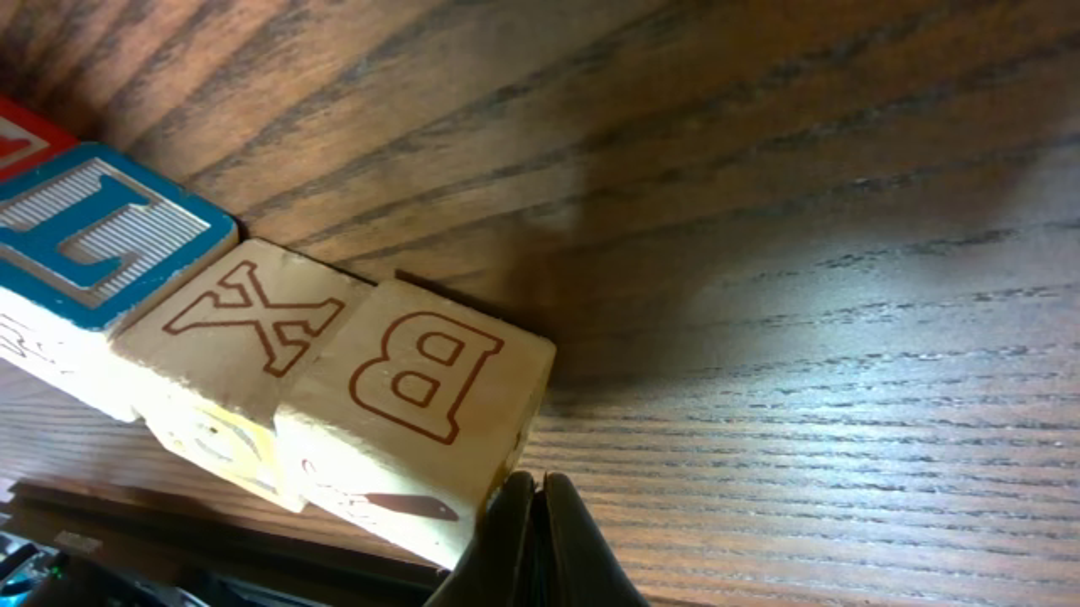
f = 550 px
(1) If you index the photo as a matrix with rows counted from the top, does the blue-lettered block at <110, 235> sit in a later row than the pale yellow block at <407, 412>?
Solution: No.
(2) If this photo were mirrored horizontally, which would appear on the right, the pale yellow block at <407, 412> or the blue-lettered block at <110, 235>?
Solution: The blue-lettered block.
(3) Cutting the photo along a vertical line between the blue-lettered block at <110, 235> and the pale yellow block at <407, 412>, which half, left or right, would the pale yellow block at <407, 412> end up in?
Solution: Right.
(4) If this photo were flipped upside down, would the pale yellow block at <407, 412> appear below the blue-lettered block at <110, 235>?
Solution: No.
